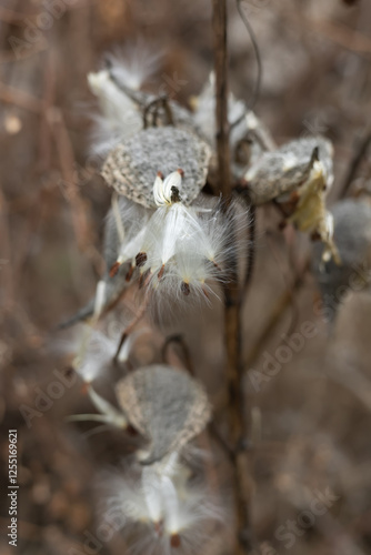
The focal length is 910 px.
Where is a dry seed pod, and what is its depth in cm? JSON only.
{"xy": [154, 160], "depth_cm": 31.1}
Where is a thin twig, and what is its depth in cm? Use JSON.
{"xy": [183, 349], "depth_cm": 37.7}
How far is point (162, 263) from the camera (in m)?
0.29
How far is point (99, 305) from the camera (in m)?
0.34
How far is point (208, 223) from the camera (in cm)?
29.8
